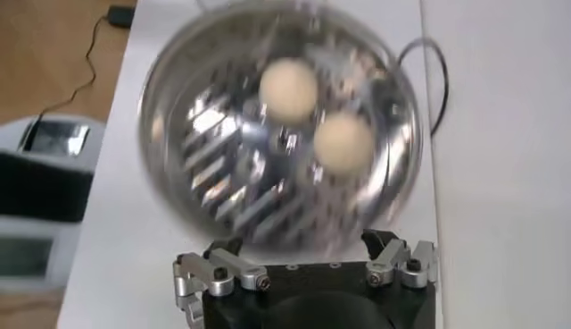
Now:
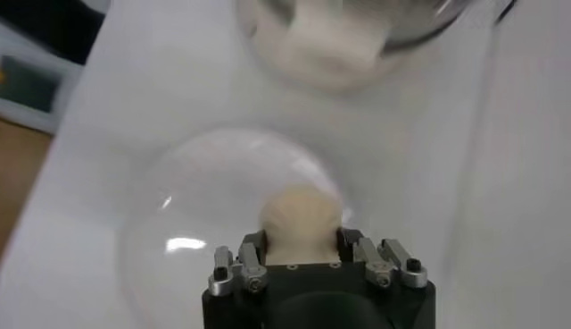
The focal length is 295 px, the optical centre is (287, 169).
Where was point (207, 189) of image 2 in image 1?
out of view
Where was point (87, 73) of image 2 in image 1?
[66, 298]
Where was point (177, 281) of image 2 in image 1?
out of view
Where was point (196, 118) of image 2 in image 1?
[173, 310]
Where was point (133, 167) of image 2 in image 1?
out of view
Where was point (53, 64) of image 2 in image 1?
[43, 229]
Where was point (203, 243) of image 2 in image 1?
out of view
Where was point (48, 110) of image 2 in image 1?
[42, 275]
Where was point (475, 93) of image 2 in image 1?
[427, 202]
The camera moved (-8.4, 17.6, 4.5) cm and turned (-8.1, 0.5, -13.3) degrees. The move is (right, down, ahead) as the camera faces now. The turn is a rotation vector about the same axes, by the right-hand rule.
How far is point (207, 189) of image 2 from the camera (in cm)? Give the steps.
Same point in image 1: out of view, so can't triangulate
Depth by eye ≈ 40.7 cm
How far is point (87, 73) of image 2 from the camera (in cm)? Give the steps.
Same point in image 1: (66, 298)
Lens distortion: small
Without the rotation = (66, 298) rotated by (8.1, -0.5, 13.3) degrees = (52, 200)
Disparity in y = 200 − 73 = 127 px
Pixels from centre = 200 − 169 = 31 px
Depth = (focal length × move down − pixels from centre × move ahead) / disparity = (295 × 17.6 − 31 × 4.5) / 127 = (5192 − 139.5) / 127 = 5052.5 / 127 = 39.8 cm
